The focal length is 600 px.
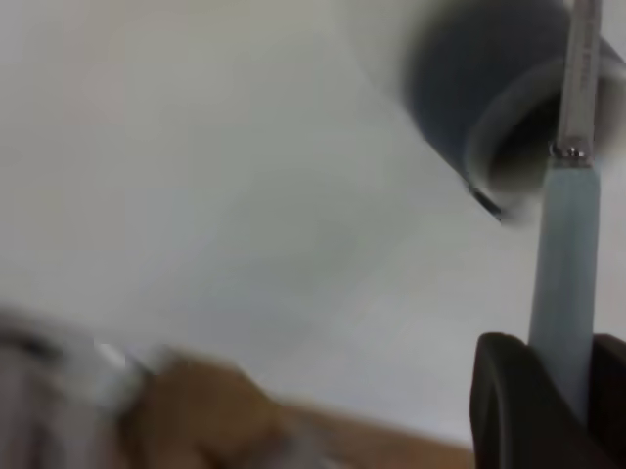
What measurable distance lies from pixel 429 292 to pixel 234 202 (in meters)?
0.20

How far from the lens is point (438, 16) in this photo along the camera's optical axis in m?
0.31

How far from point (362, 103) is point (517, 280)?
0.25m

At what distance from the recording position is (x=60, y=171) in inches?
12.66

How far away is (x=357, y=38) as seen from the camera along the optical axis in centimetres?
31.5

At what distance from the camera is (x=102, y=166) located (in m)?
0.33

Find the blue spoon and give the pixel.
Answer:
(565, 282)

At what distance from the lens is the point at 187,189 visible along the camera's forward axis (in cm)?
35.2

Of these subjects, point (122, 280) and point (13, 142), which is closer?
point (13, 142)

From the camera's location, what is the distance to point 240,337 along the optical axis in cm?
46.5

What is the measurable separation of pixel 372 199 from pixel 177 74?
0.509ft

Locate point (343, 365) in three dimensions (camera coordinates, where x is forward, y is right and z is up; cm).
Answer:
(53.7, 2.2, -11.2)

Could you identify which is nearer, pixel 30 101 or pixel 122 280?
pixel 30 101

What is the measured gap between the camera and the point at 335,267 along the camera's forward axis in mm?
438

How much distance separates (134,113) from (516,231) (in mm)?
300

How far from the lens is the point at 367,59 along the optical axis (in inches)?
12.80

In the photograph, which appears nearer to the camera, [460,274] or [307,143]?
[307,143]

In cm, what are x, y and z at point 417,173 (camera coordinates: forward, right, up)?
(39.5, 6.4, 4.5)
